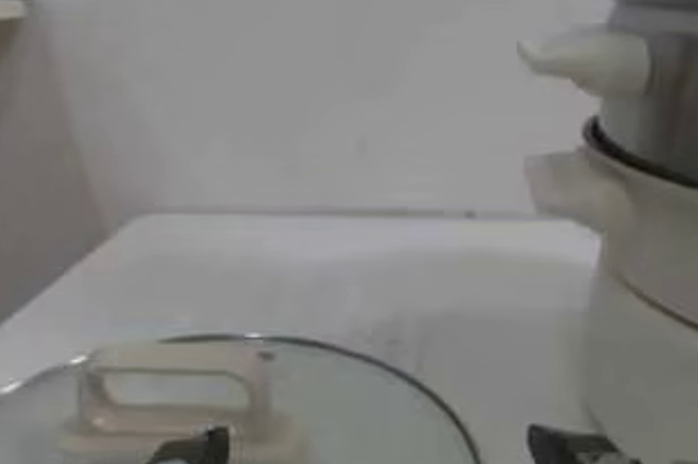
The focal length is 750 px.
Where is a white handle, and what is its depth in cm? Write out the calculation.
Position in the image: (599, 57)
Opposite edges: (526, 62), (651, 62)
Apparent size = 651 - 526 = 125 px
True size ≈ 5.1 cm
Distance from the camera = focal length * true size / apparent size = 750 * 5.1 / 125 = 30.6 cm
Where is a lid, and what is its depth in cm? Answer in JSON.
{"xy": [352, 442], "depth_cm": 38.2}
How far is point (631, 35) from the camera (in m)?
0.306
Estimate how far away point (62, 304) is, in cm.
56.2
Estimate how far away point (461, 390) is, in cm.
43.4
